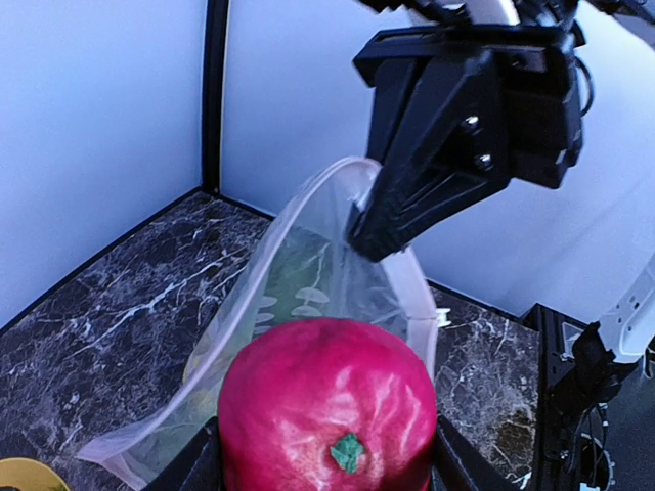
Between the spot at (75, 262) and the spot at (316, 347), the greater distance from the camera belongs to the spot at (75, 262).
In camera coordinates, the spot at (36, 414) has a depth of 0.284 metres.
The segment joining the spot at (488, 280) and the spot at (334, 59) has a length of 0.476 metres.
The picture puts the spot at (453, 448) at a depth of 0.067 metres.
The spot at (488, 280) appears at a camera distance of 0.601 metres.
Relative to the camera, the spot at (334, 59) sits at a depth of 0.517 metres.
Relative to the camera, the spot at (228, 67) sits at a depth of 0.595 metres.
